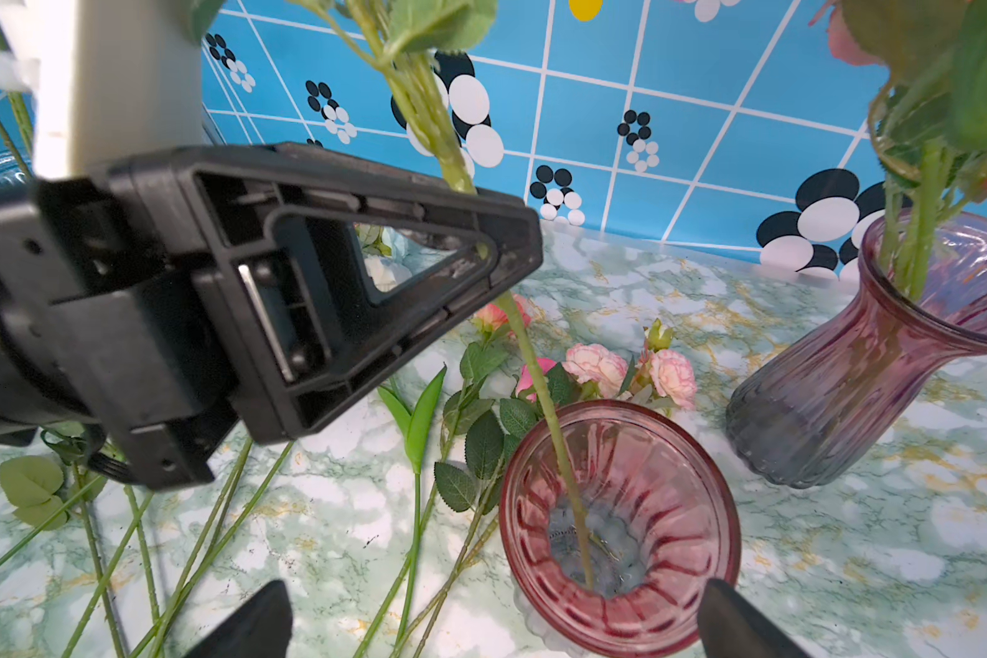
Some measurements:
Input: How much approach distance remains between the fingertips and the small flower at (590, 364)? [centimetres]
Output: Still 29.7 centimetres.
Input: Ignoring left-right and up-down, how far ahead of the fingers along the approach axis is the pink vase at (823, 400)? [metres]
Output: Looks like 0.206 metres.
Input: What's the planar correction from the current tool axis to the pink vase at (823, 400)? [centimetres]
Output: To center the pink vase at (823, 400) on the tool axis, the gripper moves 24.9 centimetres to the right and 7.2 centimetres down.
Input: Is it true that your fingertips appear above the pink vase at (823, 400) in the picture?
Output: No.
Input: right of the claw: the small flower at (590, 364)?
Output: Yes.
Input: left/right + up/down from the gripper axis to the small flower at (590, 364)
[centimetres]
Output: Go 10.0 centimetres to the right and 9.0 centimetres down.
